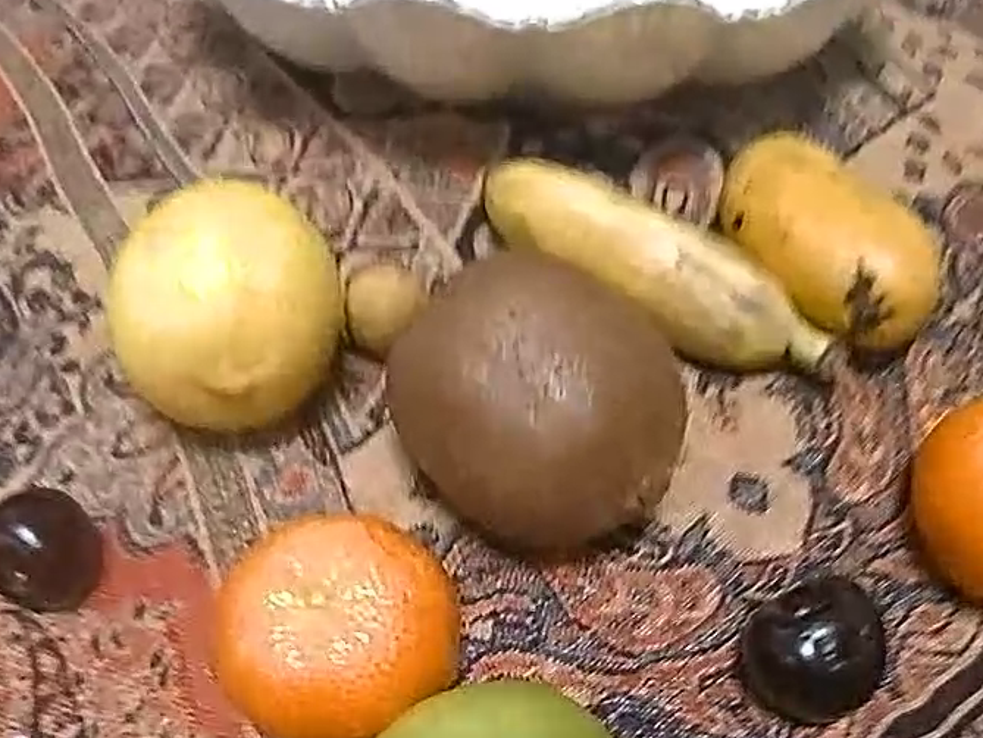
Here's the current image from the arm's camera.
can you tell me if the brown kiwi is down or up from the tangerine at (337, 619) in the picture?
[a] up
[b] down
[a] up
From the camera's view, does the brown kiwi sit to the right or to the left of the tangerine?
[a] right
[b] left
[a] right
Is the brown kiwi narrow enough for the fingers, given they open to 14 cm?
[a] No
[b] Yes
[b] Yes
